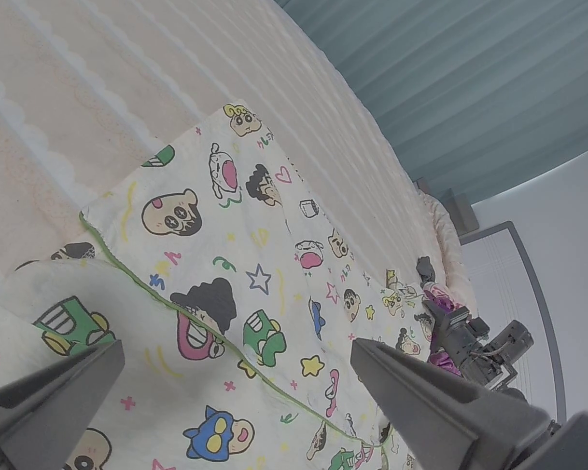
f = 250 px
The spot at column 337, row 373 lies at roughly 264mm from the camera.
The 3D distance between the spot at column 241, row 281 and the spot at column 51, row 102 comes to 204mm.
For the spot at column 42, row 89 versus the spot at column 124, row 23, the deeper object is the spot at column 124, row 23.
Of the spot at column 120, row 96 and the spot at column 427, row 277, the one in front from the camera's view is the spot at column 120, row 96.
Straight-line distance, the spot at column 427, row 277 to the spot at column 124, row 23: 864mm.
